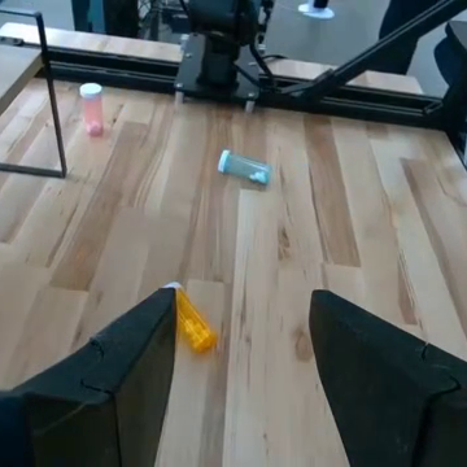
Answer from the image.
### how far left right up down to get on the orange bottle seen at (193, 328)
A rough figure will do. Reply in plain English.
Needs 3 centimeters to the left and 14 centimeters down to point at the orange bottle seen at (193, 328).

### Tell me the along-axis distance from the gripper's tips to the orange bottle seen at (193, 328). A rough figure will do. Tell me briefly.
Looks like 21 centimeters.

